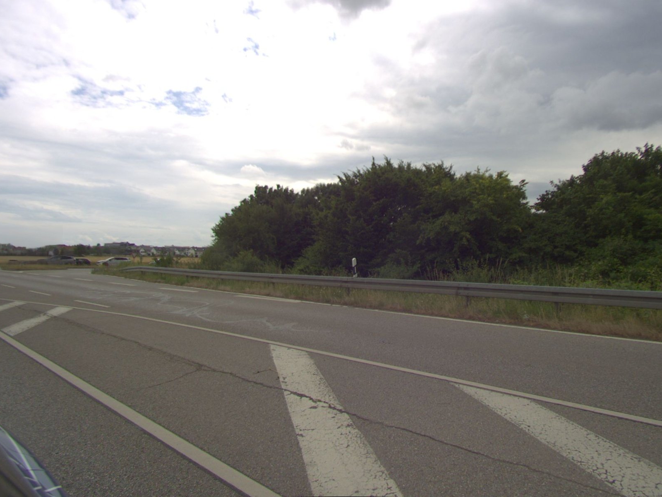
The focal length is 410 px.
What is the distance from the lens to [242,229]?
28133mm

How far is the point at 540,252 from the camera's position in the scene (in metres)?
17.3

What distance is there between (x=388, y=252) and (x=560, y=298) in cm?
1355

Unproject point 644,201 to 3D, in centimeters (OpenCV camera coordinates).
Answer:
(1262, -183, 1613)

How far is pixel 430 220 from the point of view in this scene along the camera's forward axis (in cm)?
1906

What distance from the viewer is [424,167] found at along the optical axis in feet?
85.1

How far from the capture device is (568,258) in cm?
1653

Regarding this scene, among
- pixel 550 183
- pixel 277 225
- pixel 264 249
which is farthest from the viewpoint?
pixel 277 225

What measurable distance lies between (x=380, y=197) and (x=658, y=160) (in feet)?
40.4

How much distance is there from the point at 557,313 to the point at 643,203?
11636mm

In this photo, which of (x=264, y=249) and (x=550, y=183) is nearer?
(x=550, y=183)

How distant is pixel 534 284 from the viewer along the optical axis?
10.2 m

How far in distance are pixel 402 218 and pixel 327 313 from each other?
1136 cm

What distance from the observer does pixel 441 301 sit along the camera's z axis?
10.3 meters

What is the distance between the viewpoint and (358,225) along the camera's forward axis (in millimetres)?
19503

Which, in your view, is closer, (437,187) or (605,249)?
(605,249)

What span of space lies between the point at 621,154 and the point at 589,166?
4.88ft

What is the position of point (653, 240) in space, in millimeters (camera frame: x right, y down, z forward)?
(11830, -267, 14685)

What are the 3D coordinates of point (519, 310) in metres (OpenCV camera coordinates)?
(4.15, 1.31, 8.92)

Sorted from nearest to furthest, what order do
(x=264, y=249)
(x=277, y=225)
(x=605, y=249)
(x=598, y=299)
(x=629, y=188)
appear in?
(x=598, y=299) → (x=605, y=249) → (x=629, y=188) → (x=264, y=249) → (x=277, y=225)

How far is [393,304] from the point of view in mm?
10741

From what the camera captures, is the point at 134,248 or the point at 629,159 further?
the point at 134,248

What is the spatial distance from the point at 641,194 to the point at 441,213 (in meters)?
8.46
